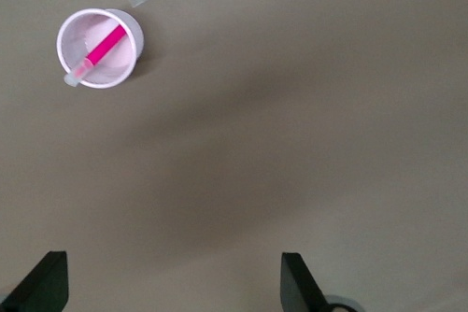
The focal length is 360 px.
Next target the pink marker seen at (82, 68): what gripper-frame move gets the fingertips there in millimetres? Positive means right and up and forward. [-126, 103, 266]
